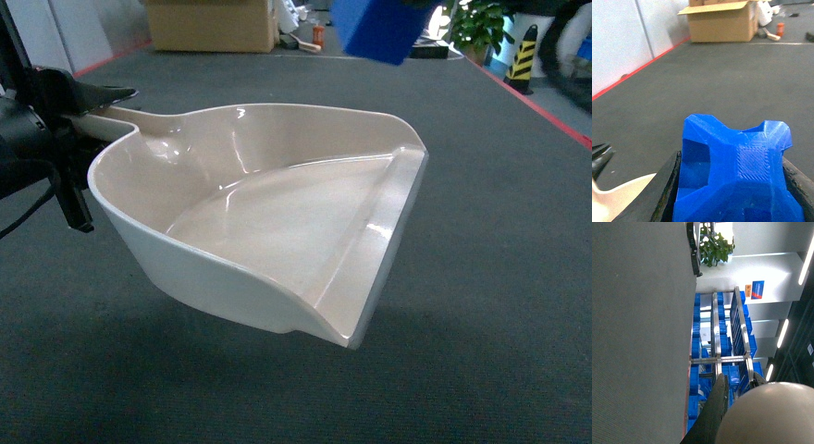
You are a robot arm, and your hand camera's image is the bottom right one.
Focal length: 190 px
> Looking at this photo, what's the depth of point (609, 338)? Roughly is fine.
The camera is 30cm from point (609, 338).
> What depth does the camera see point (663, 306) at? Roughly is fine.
Roughly 60cm from the viewpoint.
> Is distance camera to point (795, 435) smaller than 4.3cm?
No.
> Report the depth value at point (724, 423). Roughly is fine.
The depth is 7cm.
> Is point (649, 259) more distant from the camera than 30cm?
Yes.
